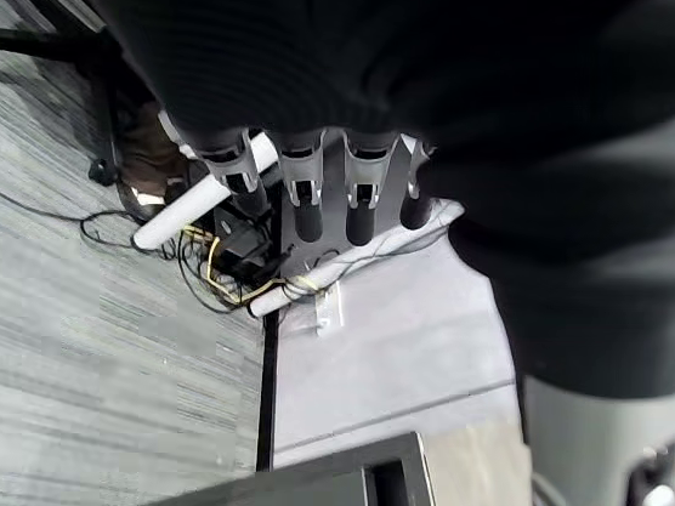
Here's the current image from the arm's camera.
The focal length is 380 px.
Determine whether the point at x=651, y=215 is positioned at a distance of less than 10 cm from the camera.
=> yes
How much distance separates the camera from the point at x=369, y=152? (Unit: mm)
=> 117 mm
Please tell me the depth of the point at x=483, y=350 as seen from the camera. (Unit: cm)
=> 72.3 cm
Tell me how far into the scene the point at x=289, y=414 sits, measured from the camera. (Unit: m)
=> 0.853 m
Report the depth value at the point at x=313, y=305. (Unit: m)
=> 1.012 m
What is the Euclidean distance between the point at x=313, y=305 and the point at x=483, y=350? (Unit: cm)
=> 45.7 cm
